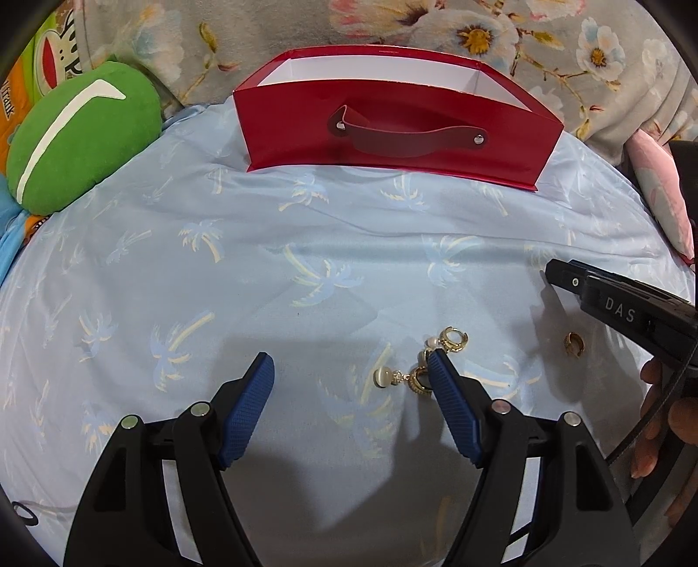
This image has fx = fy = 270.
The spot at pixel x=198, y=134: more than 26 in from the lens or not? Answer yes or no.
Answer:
no
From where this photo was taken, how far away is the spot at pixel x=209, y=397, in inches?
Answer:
about 4 in
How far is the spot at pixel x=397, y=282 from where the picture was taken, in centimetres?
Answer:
about 16 cm
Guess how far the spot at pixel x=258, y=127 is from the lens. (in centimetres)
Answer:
about 21 cm
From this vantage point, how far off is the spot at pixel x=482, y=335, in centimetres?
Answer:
about 14 cm
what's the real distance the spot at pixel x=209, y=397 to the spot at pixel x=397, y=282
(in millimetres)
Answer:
about 121 mm
